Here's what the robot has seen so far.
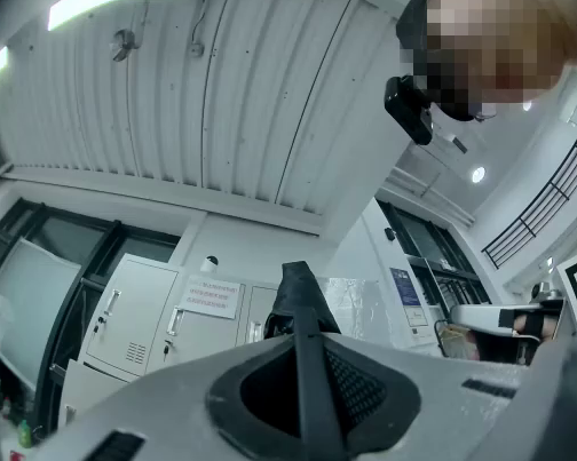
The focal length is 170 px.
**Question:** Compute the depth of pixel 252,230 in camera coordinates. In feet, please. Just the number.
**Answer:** 5.0

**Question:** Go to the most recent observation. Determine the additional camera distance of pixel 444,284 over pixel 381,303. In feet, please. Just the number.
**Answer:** 4.8

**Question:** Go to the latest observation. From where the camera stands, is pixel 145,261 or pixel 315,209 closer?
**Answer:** pixel 145,261

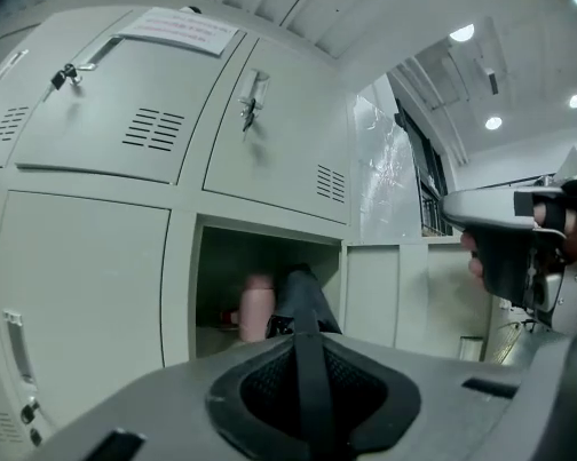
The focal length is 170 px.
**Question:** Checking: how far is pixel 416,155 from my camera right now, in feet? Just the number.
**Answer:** 9.1

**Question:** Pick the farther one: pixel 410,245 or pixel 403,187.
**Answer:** pixel 403,187

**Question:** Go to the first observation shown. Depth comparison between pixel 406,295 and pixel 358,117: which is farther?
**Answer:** pixel 406,295

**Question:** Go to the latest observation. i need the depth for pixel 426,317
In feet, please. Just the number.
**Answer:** 0.6

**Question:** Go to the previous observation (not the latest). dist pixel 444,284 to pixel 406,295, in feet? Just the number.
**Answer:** 6.0

